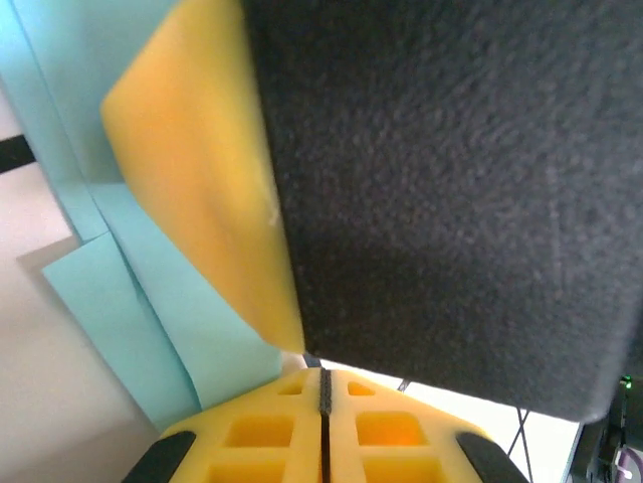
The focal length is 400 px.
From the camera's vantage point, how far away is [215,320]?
0.242 feet

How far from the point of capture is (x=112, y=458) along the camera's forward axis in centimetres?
6.7

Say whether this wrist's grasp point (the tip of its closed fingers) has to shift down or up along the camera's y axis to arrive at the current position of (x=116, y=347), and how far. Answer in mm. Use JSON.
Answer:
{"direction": "up", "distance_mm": 17}

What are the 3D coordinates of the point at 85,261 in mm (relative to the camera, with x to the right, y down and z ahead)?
(-36, 3, 61)

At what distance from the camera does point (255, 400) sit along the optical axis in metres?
0.07

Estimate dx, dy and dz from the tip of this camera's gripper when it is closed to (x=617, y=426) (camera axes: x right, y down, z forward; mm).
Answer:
(252, 121, 241)

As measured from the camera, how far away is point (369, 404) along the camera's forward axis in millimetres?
73

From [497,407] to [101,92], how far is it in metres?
0.20

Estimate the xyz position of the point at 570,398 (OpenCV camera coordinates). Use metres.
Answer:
(0.026, 0.016, 0.040)

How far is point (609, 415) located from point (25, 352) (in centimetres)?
42.3

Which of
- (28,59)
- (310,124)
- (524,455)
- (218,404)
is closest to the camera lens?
(310,124)

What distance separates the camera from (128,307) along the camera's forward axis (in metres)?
0.07

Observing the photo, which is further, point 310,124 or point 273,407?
point 273,407

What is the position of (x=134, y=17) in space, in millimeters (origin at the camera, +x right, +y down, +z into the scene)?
(-29, -35, 61)

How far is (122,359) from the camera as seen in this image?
66 mm

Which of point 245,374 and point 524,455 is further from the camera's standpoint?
point 524,455

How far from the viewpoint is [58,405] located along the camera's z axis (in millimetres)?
61

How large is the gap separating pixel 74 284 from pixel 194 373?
2.6cm

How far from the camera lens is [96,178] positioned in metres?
0.06

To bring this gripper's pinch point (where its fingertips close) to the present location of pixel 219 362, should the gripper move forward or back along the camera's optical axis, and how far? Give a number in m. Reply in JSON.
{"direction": "back", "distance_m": 0.019}

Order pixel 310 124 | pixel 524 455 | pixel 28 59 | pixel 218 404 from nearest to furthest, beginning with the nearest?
pixel 310 124 < pixel 28 59 < pixel 218 404 < pixel 524 455

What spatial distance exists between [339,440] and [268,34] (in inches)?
2.23

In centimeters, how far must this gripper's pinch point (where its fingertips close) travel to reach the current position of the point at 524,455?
18.2

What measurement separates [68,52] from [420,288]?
0.192 feet

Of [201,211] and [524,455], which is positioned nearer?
[201,211]

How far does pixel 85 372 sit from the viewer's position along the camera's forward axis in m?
0.06

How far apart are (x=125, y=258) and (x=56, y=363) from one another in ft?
0.06
